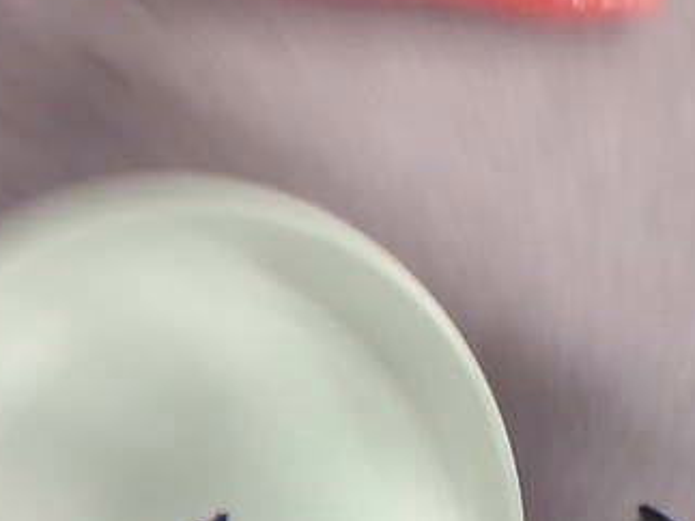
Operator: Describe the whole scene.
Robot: A pale, slightly green round dish with a raised rim fills the lower left, resting on a greyish-purple surface. Part of a red object shows along the top edge toward the right, and small dark tips poke in at the bottom edge. The picture is blurry overall.
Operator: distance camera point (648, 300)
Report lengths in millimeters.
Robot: 273 mm
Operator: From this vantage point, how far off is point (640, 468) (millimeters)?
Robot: 261 mm
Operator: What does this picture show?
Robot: It is a blurry close-up of part of a pale round dish on a greyish-purple surface, with a bit of something red at the top edge.
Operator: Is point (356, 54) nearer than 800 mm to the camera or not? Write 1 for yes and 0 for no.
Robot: 1
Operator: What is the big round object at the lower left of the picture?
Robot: It is a pale, slightly greenish plate or shallow bowl.
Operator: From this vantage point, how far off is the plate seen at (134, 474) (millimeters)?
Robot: 289 mm
